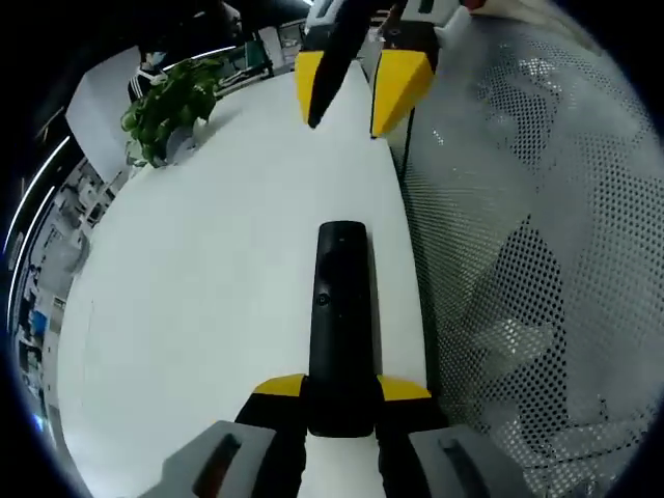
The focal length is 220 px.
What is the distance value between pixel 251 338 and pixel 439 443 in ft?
0.47

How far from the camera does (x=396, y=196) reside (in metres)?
0.20

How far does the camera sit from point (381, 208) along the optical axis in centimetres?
19.3

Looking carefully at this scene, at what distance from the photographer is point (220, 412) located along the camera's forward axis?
0.394 ft

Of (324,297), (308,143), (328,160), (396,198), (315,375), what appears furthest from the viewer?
(308,143)

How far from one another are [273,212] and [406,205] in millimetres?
135

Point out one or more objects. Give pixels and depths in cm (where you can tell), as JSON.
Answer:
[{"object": "remote control", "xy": [339, 322], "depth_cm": 12.7}, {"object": "table", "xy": [208, 270], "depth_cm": 19.1}, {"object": "potted plant", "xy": [171, 98]}]

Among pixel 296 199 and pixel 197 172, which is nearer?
pixel 296 199

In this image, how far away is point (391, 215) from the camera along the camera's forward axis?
0.19 meters

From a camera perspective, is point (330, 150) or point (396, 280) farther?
point (330, 150)

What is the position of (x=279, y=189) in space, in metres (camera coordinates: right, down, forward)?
(-0.074, -0.090, 0.233)

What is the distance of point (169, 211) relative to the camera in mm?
276

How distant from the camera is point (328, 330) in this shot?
124 millimetres

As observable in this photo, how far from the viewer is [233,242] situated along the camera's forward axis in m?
0.20

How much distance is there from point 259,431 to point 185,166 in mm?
550

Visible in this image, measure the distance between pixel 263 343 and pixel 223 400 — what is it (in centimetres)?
5.9

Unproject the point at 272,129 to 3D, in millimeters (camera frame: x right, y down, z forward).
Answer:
(-140, -270, 350)

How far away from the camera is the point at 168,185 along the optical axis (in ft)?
1.12
